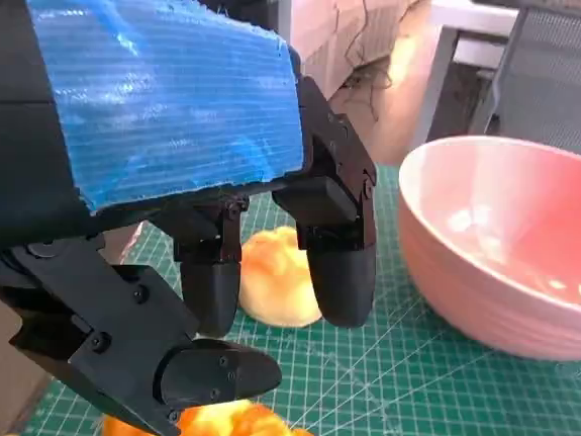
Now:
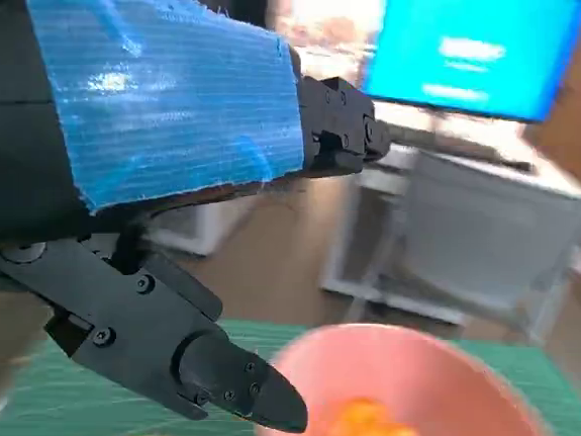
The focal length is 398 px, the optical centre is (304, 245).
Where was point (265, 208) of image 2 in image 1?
[340, 103]
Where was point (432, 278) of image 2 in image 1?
hidden
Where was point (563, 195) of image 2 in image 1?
out of view
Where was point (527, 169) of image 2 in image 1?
out of view
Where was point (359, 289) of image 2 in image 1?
hidden
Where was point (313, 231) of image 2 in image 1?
[392, 125]
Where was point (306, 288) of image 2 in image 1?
hidden
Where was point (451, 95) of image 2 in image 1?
out of view
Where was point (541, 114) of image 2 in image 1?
out of view
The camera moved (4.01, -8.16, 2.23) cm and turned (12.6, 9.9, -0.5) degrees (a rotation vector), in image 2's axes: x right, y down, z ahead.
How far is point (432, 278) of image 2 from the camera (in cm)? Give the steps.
Same point in image 1: hidden, so can't triangulate
Estimated depth ≈ 118.6 cm
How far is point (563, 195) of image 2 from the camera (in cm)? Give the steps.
Same point in image 1: out of view, so can't triangulate
Estimated depth ≈ 94.9 cm
